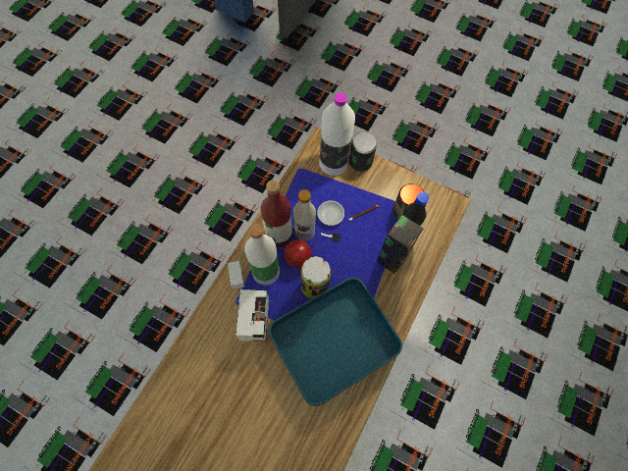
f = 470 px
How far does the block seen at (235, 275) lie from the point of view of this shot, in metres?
1.28
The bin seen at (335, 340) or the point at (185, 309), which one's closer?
bin seen at (335, 340)
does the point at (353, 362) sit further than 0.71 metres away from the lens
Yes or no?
Yes.
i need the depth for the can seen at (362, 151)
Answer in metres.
1.35
